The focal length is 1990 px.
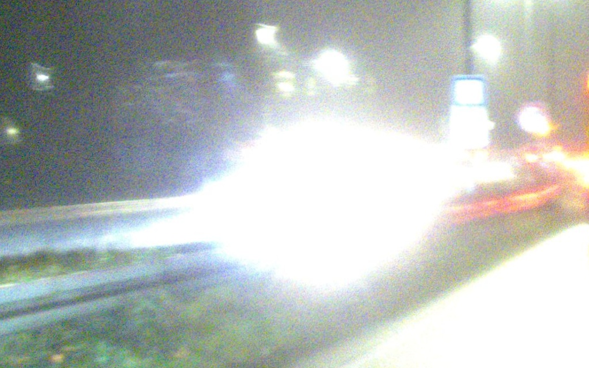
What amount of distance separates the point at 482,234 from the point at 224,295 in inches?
622

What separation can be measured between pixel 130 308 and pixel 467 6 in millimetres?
24194

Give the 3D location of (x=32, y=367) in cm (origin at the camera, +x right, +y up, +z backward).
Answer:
(-156, -108, -1178)

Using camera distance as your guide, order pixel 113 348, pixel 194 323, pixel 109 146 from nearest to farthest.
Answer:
1. pixel 113 348
2. pixel 194 323
3. pixel 109 146

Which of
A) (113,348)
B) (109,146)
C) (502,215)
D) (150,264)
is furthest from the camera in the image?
(109,146)

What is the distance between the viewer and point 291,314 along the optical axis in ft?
58.3

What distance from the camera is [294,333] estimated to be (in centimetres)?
1621

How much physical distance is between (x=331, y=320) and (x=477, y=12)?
811 inches

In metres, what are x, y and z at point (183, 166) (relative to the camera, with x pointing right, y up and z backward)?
(-3.44, 0.56, -61.63)

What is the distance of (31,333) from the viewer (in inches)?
461

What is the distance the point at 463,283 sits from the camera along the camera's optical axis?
23478 mm

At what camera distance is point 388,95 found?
3742cm

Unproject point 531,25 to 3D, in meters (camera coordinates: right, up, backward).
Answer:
(4.42, 2.94, -37.22)

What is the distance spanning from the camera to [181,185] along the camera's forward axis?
6212 centimetres

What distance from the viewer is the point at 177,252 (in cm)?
1467

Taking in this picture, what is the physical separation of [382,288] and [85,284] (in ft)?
31.3

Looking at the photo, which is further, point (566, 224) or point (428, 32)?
point (566, 224)

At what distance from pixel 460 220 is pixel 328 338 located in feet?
47.1

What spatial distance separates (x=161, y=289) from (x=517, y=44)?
77.8 feet

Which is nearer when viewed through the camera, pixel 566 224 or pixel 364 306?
pixel 364 306

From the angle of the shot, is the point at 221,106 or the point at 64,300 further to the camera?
the point at 221,106

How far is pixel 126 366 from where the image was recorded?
13.1 metres

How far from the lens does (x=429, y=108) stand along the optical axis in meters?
37.5
